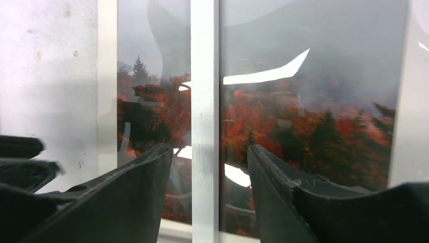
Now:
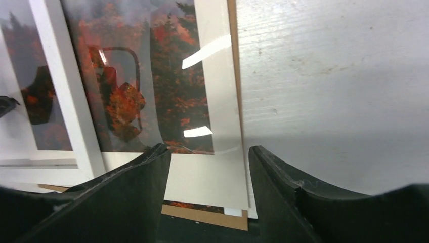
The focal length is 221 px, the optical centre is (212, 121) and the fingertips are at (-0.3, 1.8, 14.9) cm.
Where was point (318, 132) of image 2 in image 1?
out of view
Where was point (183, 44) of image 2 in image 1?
[372, 143]
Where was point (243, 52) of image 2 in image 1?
out of view
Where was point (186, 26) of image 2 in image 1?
[380, 127]
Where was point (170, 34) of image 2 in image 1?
[357, 129]
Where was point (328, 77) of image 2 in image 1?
out of view
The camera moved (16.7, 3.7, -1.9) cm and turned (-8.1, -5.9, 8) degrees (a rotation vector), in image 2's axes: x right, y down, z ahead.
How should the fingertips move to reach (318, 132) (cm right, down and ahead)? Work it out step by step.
Match in image 1: out of view, so can't triangulate
Estimated depth ~ 15.4 cm
Right of the camera = (x - centre x) * depth / focal length = (318 - 212) * 15.4 / 221 = 7.4 cm
Down from the camera = (y - centre y) * depth / focal length = (132 - 121) * 15.4 / 221 = 0.8 cm
From the fingertips = (right, down, depth) - fingertips = (7.4, 0.8, 15.4) - (-0.3, 1.8, 14.9) = (7.7, -1.0, 0.5) cm
Would the fingertips close on that exact spot? no
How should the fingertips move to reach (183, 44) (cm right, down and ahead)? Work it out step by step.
Match in image 1: (372, 143)
Lens distortion: small
Corrected for the turn = (372, 143) rotated by (8.1, 5.9, -8) degrees = (410, 86)
Disparity in x = 410 - 183 = 227 px
Pixels from centre = 410 - 212 = 198 px
Depth = (focal length * move right - pixels from centre * move ahead) / disparity = (221 * 16.7 - 198 * (-1.9)) / 227 = (3690.7 - (-376.2)) / 227 = 4066.9 / 227 = 17.9 cm
Right of the camera = (x - centre x) * depth / focal length = (183 - 212) * 17.9 / 221 = -2.3 cm
Down from the camera = (y - centre y) * depth / focal length = (44 - 121) * 17.9 / 221 = -6.2 cm
From the fingertips = (right, down, depth) - fingertips = (-2.3, -6.2, 17.9) - (-0.3, 1.8, 14.9) = (-2.0, -8.0, 3.0) cm
Would the fingertips close on that exact spot? no
